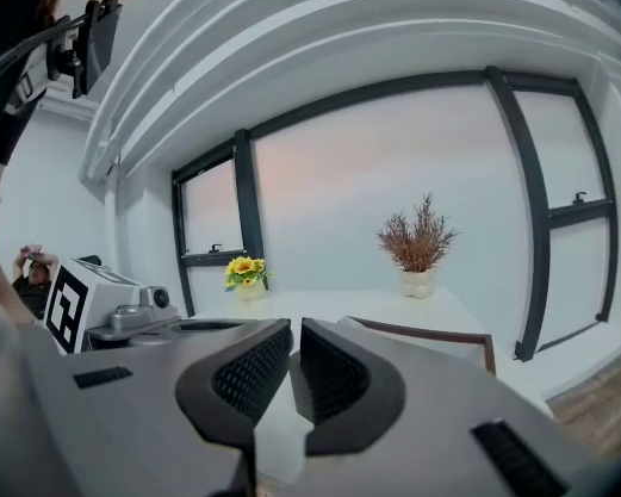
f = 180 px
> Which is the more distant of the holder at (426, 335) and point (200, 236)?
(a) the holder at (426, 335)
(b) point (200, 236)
(b) point (200, 236)
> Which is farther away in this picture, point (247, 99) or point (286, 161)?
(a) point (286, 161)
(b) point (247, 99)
(a) point (286, 161)
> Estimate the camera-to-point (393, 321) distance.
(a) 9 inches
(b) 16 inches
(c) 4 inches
(b) 16 inches
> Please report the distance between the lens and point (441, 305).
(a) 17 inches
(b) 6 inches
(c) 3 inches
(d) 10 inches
(a) 17 inches
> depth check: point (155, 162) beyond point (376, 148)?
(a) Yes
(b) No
(a) Yes
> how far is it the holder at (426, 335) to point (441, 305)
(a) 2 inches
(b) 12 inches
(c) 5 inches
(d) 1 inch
(b) 12 inches
